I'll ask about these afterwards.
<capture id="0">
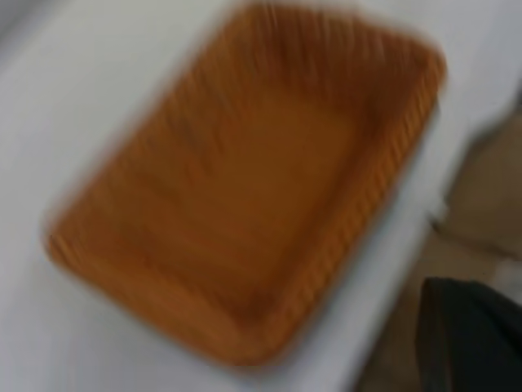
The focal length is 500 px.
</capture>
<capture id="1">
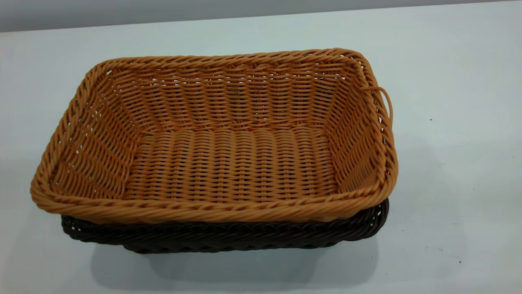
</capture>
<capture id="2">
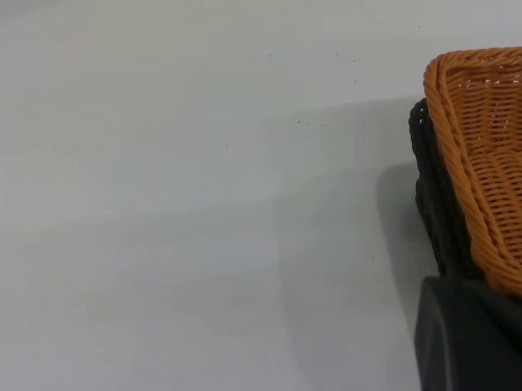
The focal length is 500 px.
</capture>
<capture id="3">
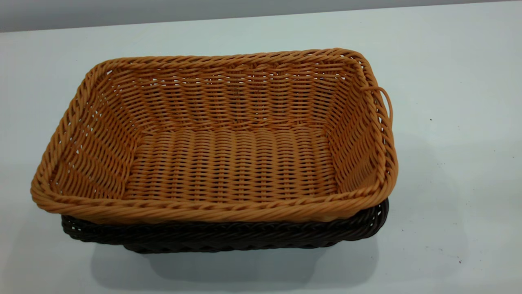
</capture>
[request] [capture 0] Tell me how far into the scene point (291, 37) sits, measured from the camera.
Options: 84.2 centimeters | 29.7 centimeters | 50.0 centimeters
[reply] 50.0 centimeters
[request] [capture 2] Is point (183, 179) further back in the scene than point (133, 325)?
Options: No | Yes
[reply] Yes
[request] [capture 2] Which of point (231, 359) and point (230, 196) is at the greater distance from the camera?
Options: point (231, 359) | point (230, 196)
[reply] point (230, 196)
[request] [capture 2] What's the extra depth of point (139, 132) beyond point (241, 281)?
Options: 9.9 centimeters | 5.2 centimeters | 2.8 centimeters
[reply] 9.9 centimeters
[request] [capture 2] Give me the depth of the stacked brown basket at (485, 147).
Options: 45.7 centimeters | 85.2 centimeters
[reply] 45.7 centimeters
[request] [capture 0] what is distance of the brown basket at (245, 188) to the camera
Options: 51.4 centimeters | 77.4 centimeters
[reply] 51.4 centimeters
